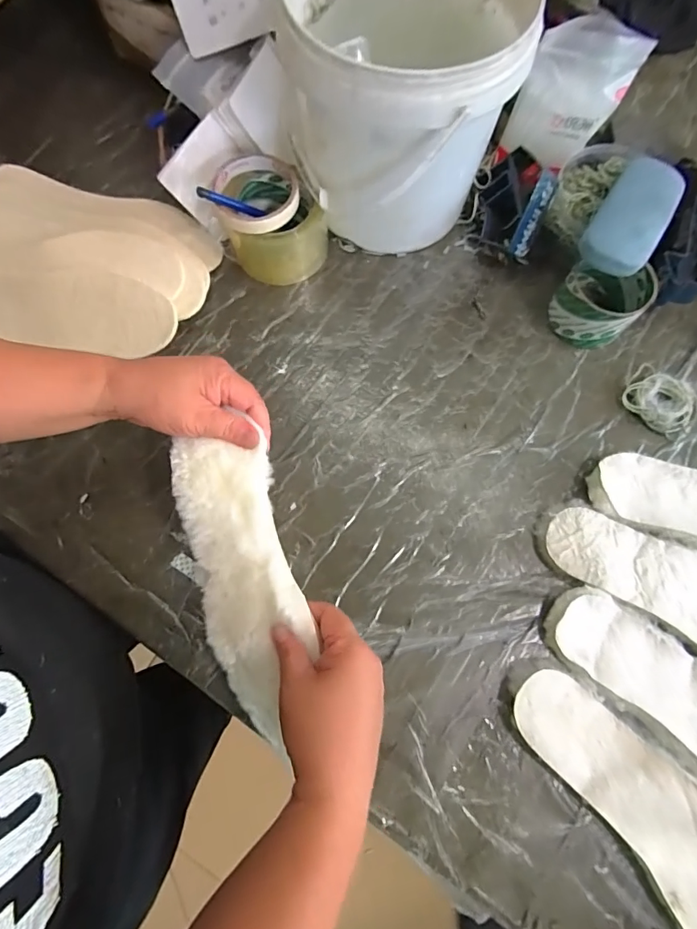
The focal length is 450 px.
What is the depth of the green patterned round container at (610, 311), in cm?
47.1
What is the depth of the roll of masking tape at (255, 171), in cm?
45.2
